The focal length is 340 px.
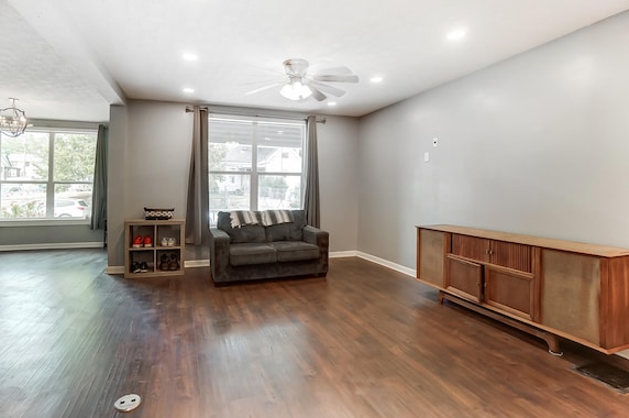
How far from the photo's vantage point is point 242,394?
2.09 metres

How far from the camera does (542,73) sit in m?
3.30

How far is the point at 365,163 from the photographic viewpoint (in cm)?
623

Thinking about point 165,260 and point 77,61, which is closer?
point 77,61

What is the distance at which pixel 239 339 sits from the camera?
286 cm

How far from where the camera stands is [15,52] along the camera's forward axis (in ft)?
11.1

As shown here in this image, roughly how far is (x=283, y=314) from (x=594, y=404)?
243 centimetres

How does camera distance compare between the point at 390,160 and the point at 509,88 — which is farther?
the point at 390,160

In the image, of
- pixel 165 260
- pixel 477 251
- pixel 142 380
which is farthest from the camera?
pixel 165 260

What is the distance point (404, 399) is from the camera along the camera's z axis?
2086mm

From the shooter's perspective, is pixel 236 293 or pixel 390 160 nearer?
pixel 236 293

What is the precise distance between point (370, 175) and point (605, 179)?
354 cm

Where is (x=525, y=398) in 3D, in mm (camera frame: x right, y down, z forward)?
(1293, 1169, 2145)

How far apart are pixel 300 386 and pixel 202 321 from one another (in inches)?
56.3

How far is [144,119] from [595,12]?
543 centimetres

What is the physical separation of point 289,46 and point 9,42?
2.74 meters

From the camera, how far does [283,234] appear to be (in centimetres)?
533

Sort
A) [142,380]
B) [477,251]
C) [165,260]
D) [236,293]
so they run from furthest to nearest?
[165,260] > [236,293] > [477,251] > [142,380]

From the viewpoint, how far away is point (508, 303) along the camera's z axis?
3123 millimetres

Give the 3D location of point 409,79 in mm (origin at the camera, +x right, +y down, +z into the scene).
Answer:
(1189, -1627, 4294)

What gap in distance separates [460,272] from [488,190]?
1.01m

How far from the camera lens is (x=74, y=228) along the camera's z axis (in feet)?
22.5

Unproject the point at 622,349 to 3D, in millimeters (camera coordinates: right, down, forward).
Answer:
(2167, 987, 2479)
